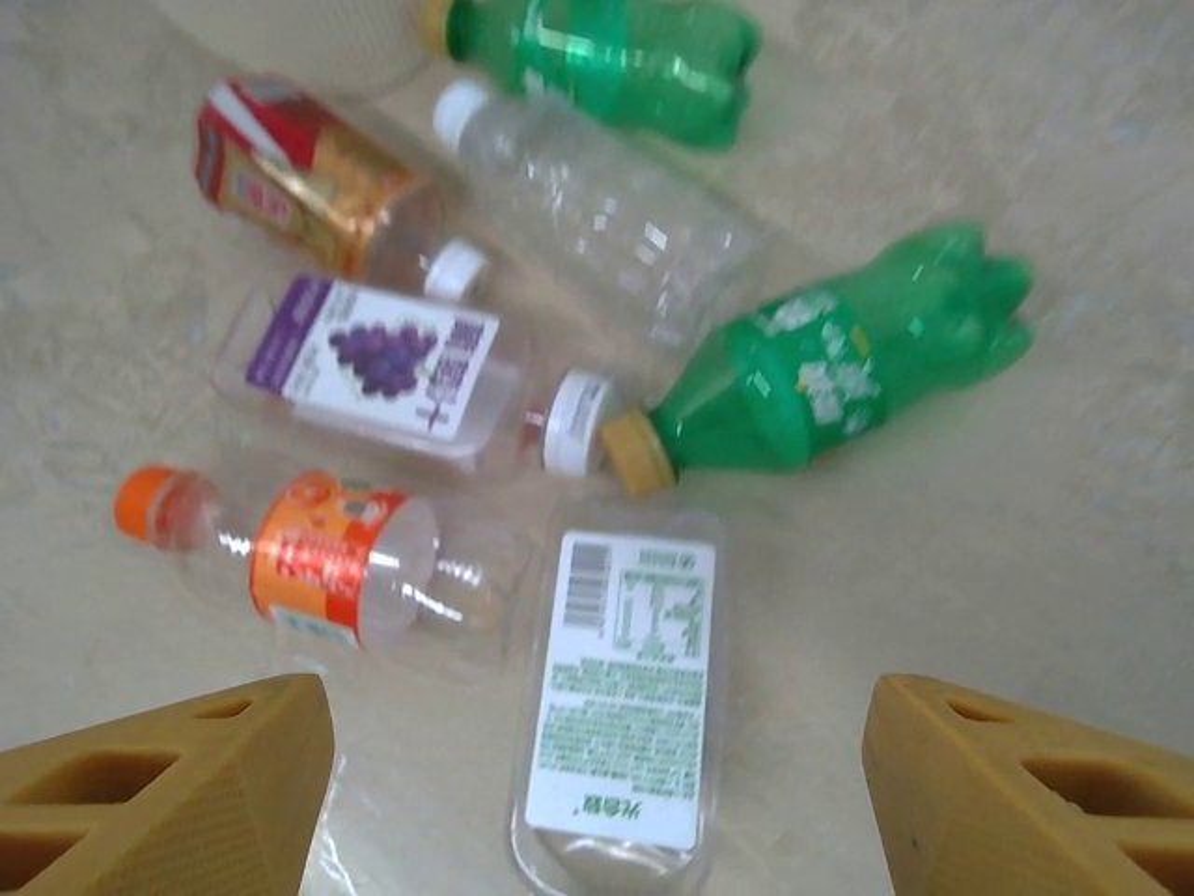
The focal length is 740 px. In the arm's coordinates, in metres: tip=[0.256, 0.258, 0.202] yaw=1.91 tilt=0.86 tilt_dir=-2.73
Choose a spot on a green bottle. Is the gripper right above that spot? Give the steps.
Green bottle: at (803, 374)
Going straight down, the gripper lands at: (638, 730)
Offset right in the image ≈ 0.058 m
Offset up in the image ≈ 0.110 m
Image right, in the arm's axes = (cos(yaw), sin(yaw)) = (cos(1.91), sin(1.91)) = (-0.333, 0.943)
Image up, in the arm's axes = (-sin(yaw), cos(yaw)) = (-0.943, -0.333)
Move = offset right · image right + offset up · image up = 0.058 · (-0.333, 0.943) + 0.110 · (-0.943, -0.333) = (-0.123, 0.018) m
New position = tip + move = (0.256, 0.258) + (-0.123, 0.018) = (0.133, 0.276) m
Distance to move = √((-0.123)² + 0.018²) = 0.124 m
Lined up (within 0.02 m)? 0.124 ≥ 0.02, so no
